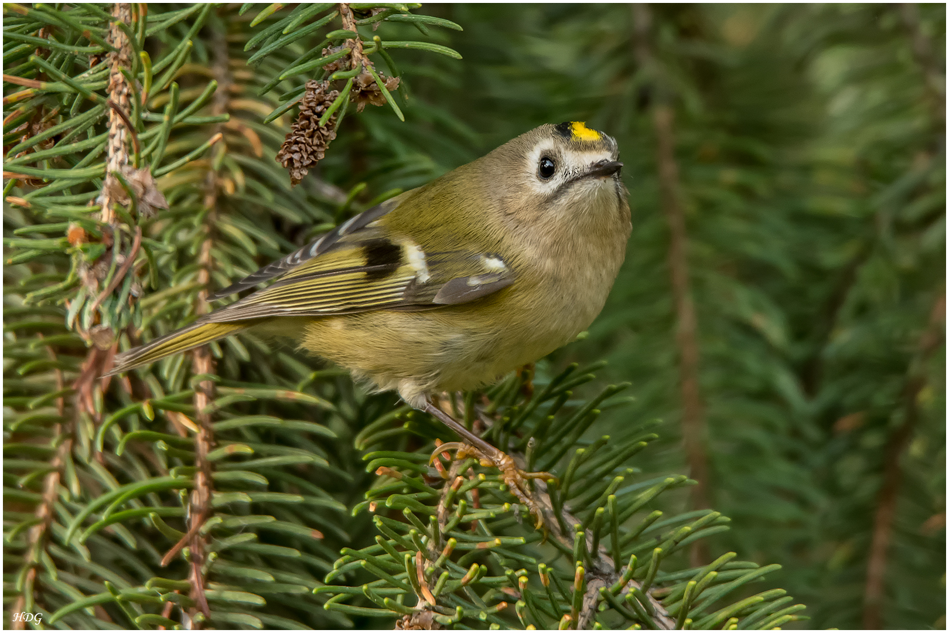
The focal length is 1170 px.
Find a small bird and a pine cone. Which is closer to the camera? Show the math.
Small bird: pixel (448, 277), depth ≈ 20.5 cm
Pine cone: pixel (309, 132), depth ≈ 15.7 cm
Comparison: 15.7 < 20.5
Answer: pine cone
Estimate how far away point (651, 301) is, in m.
0.22
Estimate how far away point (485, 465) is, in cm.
16.9
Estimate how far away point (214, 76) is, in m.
0.19
